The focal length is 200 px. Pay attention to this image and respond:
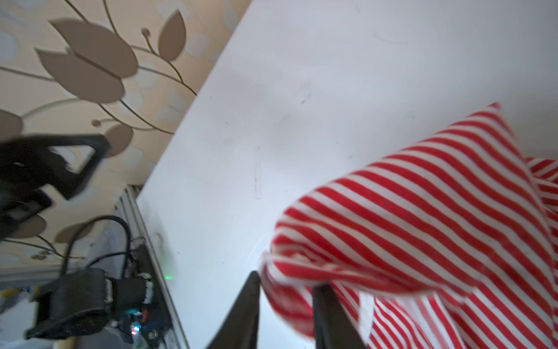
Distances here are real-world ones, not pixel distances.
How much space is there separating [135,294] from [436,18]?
0.65 m

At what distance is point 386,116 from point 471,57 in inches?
4.11

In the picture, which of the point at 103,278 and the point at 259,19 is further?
the point at 259,19

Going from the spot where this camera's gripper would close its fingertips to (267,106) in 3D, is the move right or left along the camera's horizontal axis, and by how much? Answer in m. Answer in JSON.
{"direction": "left", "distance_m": 0.032}

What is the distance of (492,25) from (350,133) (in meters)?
0.19

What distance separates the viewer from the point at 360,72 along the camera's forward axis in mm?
294

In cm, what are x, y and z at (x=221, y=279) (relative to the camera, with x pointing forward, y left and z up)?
(33.0, 10.7, -17.3)

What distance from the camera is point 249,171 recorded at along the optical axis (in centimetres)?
35.7

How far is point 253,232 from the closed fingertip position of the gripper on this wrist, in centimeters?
23.5

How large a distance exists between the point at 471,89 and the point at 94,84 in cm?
68.1

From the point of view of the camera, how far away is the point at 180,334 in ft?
1.14

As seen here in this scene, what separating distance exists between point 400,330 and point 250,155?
30.3 cm

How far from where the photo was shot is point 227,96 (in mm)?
450

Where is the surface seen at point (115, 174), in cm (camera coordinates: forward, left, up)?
(55.5, 48.5, -1.2)

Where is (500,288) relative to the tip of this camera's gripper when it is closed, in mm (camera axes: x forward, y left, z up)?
(64, -176, -40)

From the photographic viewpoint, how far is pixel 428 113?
9.23 inches

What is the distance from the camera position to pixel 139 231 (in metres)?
0.50

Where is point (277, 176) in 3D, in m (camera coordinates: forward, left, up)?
(0.322, 0.012, -0.011)

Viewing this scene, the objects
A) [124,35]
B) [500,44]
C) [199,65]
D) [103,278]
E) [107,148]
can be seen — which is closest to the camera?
[107,148]

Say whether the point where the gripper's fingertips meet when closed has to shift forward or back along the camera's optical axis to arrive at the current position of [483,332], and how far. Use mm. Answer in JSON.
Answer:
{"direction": "forward", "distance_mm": 64}

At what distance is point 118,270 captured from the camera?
487mm

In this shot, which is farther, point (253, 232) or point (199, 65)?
point (199, 65)

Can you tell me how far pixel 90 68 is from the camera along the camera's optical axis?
0.42m

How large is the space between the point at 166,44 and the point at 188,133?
8.43 inches

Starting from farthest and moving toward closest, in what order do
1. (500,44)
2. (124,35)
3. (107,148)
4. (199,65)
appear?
(199,65), (124,35), (500,44), (107,148)

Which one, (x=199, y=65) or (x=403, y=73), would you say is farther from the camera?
(x=199, y=65)

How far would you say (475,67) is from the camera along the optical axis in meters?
0.22
